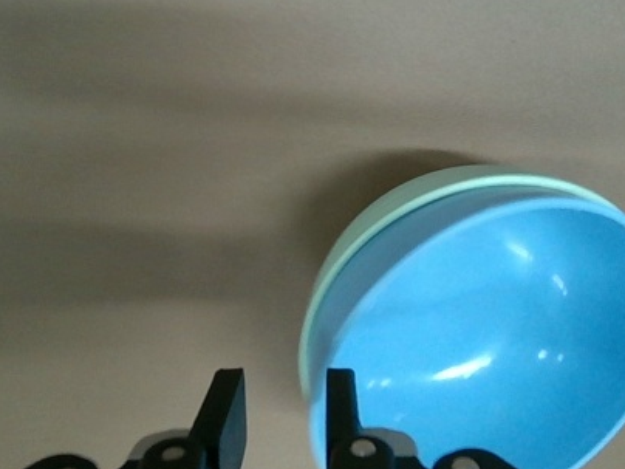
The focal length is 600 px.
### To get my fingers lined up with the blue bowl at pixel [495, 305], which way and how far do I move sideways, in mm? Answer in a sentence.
The lateral shift required before the jaws line up with the blue bowl is 82 millimetres to the right.

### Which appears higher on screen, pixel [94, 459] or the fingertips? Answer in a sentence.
In the image, the fingertips appear higher than pixel [94, 459].

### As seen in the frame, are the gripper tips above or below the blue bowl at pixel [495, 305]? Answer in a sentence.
The gripper tips appear below the blue bowl at pixel [495, 305] in the frame.

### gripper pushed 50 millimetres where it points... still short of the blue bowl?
yes

